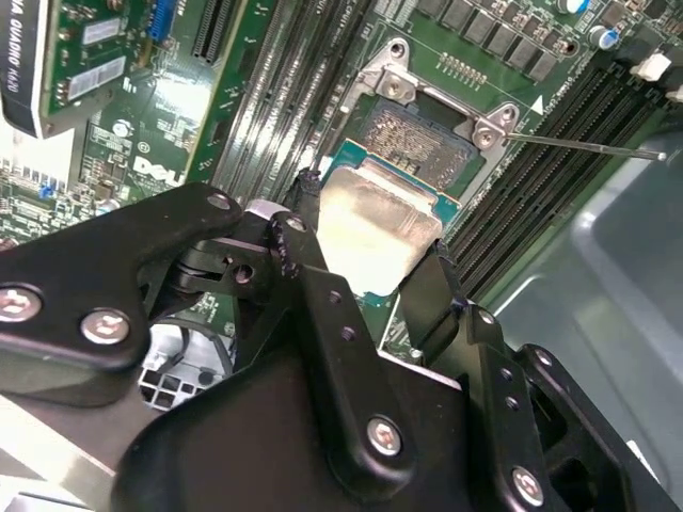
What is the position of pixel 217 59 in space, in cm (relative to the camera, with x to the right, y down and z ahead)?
(-4.9, -7.9, 17.0)

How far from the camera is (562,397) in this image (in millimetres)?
100

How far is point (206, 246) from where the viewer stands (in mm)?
97

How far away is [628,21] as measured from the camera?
6.32 inches

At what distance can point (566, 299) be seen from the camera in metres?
0.199

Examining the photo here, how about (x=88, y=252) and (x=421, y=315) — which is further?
(x=421, y=315)

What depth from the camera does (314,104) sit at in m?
0.179

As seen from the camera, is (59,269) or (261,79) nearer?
(59,269)

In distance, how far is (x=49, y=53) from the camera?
105 mm

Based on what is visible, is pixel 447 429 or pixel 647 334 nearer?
pixel 447 429

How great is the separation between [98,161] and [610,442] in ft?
0.716

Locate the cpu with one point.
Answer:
(377, 219)

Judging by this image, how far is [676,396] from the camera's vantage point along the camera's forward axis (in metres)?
0.141

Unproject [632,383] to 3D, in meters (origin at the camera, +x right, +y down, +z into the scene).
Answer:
(0.109, 0.048, 0.156)

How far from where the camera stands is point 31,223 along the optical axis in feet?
0.715

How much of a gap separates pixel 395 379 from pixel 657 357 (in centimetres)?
12.4

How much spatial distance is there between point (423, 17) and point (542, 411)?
0.143 m

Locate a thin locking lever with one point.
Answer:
(583, 145)

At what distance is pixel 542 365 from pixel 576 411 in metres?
0.014
